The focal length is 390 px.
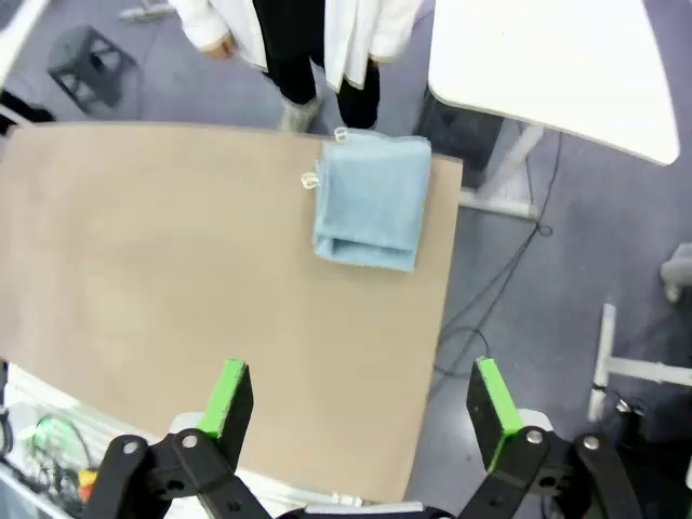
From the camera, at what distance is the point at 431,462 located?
55.69 inches

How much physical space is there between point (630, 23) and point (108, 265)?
1.39 meters

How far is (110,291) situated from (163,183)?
238mm

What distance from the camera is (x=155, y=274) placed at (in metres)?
0.67

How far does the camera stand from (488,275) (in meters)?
1.50

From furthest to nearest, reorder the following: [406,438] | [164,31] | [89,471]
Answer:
1. [164,31]
2. [89,471]
3. [406,438]

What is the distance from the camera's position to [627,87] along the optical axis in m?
0.67

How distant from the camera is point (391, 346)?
622mm

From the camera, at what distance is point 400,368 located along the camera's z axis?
616 mm

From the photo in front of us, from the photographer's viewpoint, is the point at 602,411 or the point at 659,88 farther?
the point at 602,411

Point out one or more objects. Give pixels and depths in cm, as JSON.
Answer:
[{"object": "towels", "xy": [372, 202], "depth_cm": 62.9}]

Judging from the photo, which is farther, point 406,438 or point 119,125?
point 119,125

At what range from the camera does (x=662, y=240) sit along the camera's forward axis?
145.6cm

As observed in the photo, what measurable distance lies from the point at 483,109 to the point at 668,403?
173.0 centimetres

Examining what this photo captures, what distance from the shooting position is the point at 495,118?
1.20 meters

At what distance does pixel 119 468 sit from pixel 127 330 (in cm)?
68.9

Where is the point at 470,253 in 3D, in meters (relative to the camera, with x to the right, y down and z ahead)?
(0.490, -0.059, 1.513)

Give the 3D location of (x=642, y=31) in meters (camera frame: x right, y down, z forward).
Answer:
(0.791, -0.635, 0.684)
